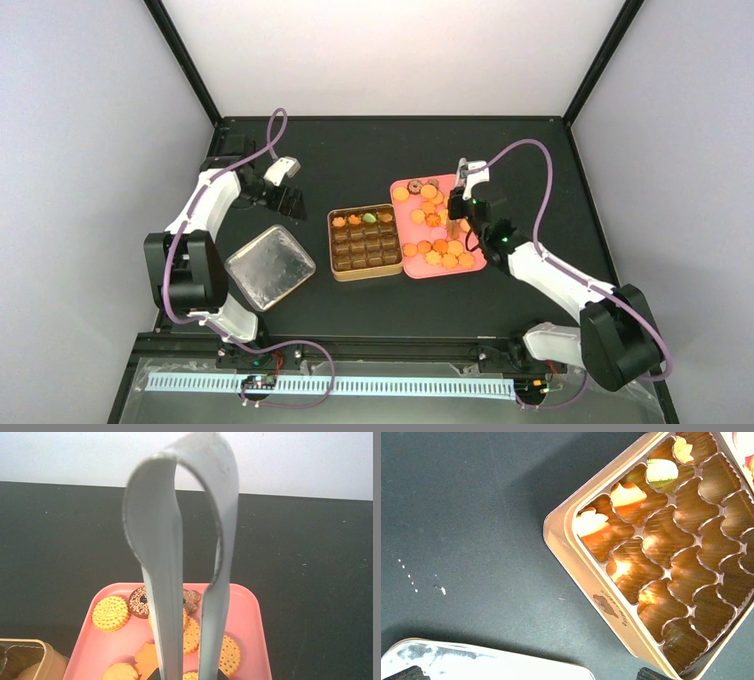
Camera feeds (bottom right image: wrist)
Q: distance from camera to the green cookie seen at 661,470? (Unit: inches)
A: The depth is 8.6 inches.
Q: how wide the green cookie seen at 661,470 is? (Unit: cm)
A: Something like 1.8 centimeters.
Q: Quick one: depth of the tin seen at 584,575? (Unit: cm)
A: 21.2 centimeters or so.
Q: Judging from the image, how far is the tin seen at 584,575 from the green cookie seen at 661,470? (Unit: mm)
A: roughly 113 millimeters
